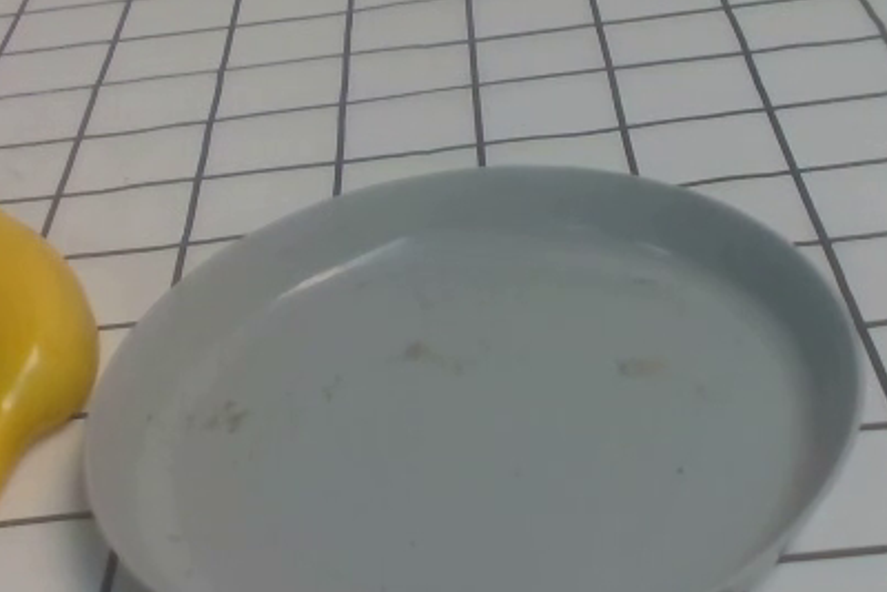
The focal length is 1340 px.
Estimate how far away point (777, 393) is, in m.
0.334
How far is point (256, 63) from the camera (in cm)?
51.2
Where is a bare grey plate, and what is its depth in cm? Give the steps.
Pixel: (475, 433)
Opposite edges: (85, 431), (857, 431)
Apparent size = 857 - 85 = 772 px
Real size ~ 18.4 cm
Depth = focal length * real size / apparent size = 1340 * 18.4 / 772 = 31.9 cm
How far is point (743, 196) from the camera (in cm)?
40.9
